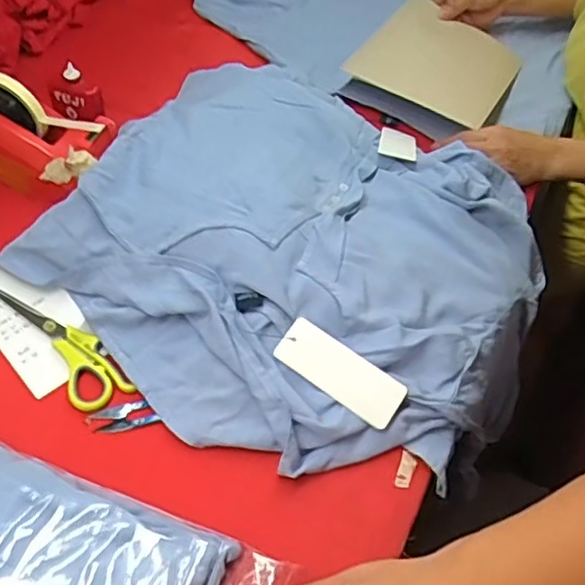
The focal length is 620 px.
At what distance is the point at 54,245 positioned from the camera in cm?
62.0

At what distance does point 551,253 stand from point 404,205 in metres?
0.422

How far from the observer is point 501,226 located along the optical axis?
68.8cm

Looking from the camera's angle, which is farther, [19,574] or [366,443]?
[366,443]

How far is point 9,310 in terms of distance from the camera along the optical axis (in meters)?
0.608

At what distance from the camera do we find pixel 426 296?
2.047 ft

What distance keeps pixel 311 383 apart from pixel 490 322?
0.692 ft

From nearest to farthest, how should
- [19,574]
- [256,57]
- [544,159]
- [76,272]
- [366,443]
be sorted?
[19,574], [366,443], [76,272], [544,159], [256,57]

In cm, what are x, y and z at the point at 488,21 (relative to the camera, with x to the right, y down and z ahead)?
(30.4, -42.0, 93.5)

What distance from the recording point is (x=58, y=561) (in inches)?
18.11

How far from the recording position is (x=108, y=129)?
648 mm

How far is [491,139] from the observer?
73.8cm

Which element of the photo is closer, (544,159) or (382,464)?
(382,464)

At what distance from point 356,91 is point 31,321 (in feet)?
1.630

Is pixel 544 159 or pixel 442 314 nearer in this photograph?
pixel 442 314

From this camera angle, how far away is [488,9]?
0.911 meters

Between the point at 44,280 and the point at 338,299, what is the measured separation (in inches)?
11.62

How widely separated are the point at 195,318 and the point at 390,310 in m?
0.189

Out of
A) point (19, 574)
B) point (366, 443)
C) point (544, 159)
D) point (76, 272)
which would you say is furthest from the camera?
point (544, 159)

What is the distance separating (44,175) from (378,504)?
18.69 inches

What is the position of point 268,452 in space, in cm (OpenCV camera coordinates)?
(-2.1, 14.1, 55.0)

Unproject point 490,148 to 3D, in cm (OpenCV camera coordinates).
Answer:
(24.1, -17.5, 74.1)

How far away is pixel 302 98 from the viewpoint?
720 mm
